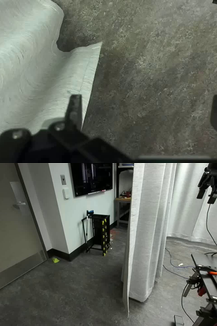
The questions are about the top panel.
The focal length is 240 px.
Does the point at (8, 63) lie farther from the camera than the point at (108, 122)? True or false?
false

If you stretched a string from the point at (61, 70) straight to the point at (5, 159), how long would it be? (in centimetres) Round it.
96

Does the camera see the point at (35, 126) at a greater distance than the point at (32, 49)? True or false?
false

Range to the point at (61, 70)? (in centimetres) Round it.
103

What's the as-the-crow-flies distance from the point at (32, 49) to the point at (16, 17)? (in centimetres) Round it.
23

Report the depth value at the point at (5, 159). (in centimetres) Round it.
9

